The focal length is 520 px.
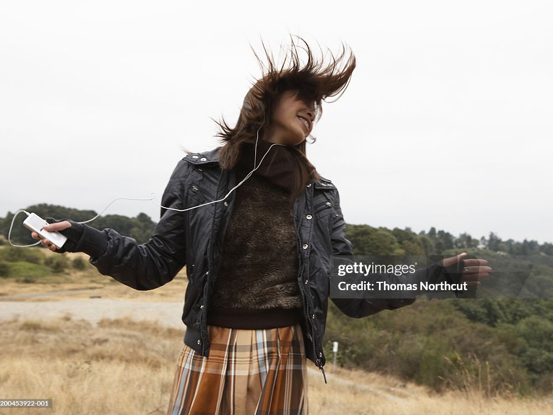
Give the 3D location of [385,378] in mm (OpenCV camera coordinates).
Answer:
(4095, 6389, 19360)

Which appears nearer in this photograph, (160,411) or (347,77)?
(347,77)

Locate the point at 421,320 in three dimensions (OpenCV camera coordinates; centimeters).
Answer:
(679, 529, 2418)

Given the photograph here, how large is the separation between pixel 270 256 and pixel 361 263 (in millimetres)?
425

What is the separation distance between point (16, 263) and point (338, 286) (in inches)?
1717

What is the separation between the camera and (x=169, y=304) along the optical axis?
36.2 m

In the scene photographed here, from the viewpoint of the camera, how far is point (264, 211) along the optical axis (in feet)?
6.95

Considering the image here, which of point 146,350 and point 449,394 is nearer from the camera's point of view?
point 449,394

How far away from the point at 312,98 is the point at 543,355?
2179 cm

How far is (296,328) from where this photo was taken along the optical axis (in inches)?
82.5

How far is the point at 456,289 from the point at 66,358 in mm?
12213

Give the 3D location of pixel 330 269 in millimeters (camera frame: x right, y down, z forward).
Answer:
(226, 261, 2161)

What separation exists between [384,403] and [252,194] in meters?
5.95

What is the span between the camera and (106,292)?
42.8 metres

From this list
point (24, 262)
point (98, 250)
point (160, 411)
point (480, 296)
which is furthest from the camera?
point (24, 262)

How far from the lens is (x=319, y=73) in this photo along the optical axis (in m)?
2.21

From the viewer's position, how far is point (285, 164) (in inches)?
85.9

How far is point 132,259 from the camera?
75.8 inches

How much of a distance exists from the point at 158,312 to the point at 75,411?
88.8ft

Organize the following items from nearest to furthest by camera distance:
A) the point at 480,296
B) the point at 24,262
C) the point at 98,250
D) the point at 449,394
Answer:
the point at 98,250 < the point at 480,296 < the point at 449,394 < the point at 24,262

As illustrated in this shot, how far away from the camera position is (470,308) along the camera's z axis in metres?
24.5

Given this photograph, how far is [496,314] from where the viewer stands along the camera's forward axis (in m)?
23.1

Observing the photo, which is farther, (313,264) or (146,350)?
(146,350)
